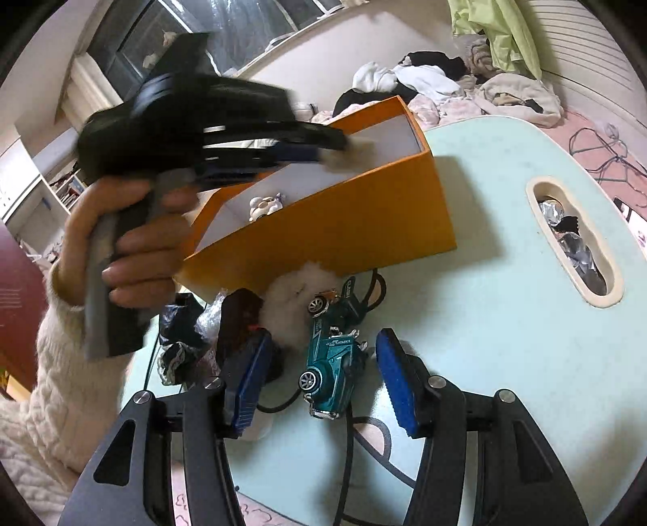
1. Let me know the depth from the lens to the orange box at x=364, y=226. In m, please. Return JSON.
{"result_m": 0.133}
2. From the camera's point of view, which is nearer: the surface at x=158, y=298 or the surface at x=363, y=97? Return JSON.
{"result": "surface at x=158, y=298"}
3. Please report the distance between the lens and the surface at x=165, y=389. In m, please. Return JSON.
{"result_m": 0.214}
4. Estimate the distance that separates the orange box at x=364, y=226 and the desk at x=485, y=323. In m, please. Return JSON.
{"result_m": 0.083}
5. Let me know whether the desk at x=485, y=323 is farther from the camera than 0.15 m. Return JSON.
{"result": false}
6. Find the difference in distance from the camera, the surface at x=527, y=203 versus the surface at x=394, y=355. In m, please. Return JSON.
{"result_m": 0.030}
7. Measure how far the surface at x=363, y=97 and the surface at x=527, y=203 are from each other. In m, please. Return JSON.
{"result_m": 0.977}
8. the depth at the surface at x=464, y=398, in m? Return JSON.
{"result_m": 0.062}
